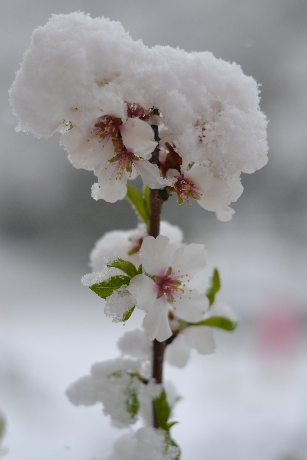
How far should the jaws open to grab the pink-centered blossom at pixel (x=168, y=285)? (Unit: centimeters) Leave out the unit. 3.6
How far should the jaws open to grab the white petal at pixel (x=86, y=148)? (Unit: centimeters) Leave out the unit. 1.1
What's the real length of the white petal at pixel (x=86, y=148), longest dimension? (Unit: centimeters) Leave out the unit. 1.7
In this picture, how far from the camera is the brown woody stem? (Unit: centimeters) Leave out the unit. 17.5
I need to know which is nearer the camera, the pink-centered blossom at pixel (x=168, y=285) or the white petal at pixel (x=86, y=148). white petal
